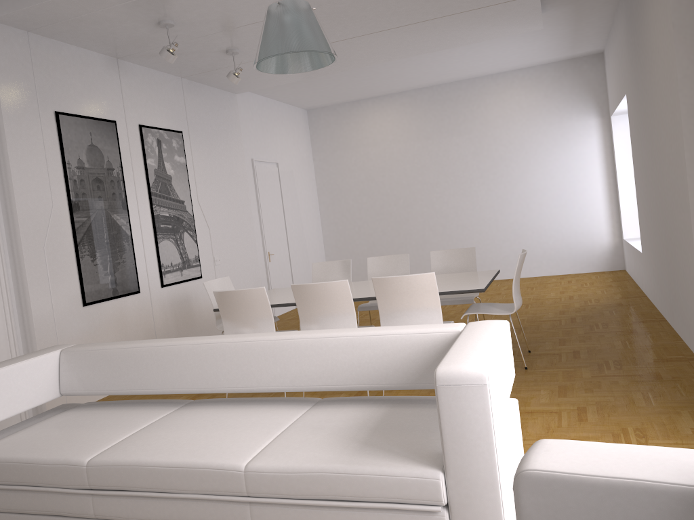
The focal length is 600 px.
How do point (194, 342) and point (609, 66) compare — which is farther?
point (609, 66)

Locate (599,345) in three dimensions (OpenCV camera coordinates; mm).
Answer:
(2216, 863, 5274)

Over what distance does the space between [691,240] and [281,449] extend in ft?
11.5

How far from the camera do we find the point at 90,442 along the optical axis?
106 inches

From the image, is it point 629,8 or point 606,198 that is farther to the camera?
point 606,198

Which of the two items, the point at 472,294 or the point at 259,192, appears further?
the point at 259,192

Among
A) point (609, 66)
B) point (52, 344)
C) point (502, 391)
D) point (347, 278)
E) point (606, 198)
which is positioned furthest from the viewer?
point (606, 198)

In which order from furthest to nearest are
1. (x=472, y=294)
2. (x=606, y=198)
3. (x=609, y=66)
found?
1. (x=606, y=198)
2. (x=609, y=66)
3. (x=472, y=294)

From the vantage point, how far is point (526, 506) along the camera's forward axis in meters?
1.21

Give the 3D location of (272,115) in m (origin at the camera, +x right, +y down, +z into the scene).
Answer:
(-1.23, -2.19, 9.95)

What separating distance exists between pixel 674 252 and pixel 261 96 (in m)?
6.64

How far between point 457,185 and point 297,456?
8756mm

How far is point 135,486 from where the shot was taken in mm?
2410

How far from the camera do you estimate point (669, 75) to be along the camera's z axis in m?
4.49

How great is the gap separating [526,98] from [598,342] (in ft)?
18.9

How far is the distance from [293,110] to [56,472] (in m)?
8.91

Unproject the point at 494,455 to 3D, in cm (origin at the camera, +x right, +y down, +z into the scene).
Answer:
(47, 67, 193)

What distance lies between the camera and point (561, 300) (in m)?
7.71

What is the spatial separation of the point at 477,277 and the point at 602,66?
607 centimetres

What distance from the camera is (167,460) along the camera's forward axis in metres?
2.37

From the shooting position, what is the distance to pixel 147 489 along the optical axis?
2.40m

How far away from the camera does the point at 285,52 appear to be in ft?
10.0

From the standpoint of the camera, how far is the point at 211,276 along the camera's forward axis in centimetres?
747
